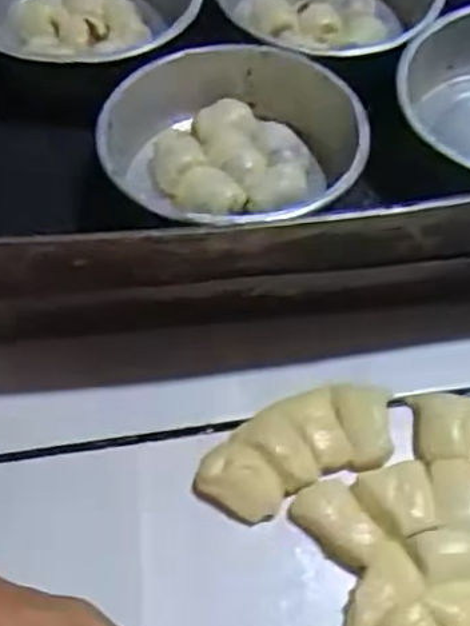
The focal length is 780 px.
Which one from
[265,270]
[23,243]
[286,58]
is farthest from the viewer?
[286,58]

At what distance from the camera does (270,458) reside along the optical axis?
1.458ft

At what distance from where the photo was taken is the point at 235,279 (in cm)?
46.7

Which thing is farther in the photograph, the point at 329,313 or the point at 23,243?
the point at 329,313

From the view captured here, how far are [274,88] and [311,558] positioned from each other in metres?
0.299

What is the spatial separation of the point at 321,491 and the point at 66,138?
0.933 feet

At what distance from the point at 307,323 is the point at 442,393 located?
98 millimetres

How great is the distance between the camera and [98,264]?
430 mm

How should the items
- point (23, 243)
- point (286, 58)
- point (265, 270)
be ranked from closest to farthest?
point (23, 243) < point (265, 270) < point (286, 58)

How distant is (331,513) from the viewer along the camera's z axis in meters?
0.441

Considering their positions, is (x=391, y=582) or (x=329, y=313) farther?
(x=329, y=313)

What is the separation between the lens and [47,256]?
41.5 cm

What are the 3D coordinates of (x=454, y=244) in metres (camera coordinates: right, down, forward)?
(0.129, -0.039, 0.466)

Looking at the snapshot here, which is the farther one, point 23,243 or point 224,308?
point 224,308

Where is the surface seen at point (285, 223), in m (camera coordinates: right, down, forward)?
(0.026, -0.047, 0.415)

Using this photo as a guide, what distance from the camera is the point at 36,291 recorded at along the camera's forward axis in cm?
44.9

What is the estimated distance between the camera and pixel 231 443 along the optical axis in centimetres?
45.7

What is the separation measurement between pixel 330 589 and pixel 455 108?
0.333m

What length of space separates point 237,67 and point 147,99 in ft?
0.206

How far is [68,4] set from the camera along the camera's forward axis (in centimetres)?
57.1

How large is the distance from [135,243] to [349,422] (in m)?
0.166

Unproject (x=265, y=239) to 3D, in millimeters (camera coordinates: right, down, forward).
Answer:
(16, -39, 421)

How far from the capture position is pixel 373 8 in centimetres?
58.4
